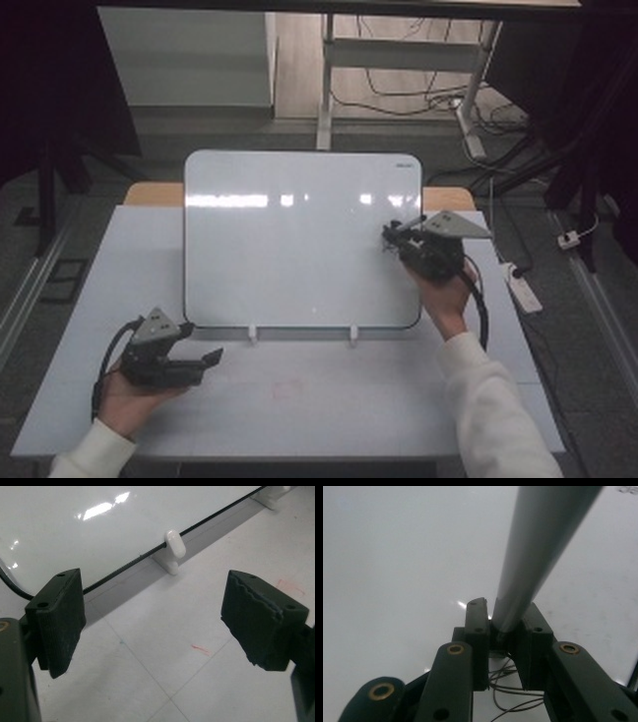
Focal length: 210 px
- the clip at x=173, y=542 distance from viewpoint: 0.165 metres.
- depth at the spot at x=166, y=567: 0.189 metres.
- the spot at x=192, y=563 distance to camera: 0.203 metres.
- sensor-to-spot at x=292, y=569 distance: 0.220 metres.
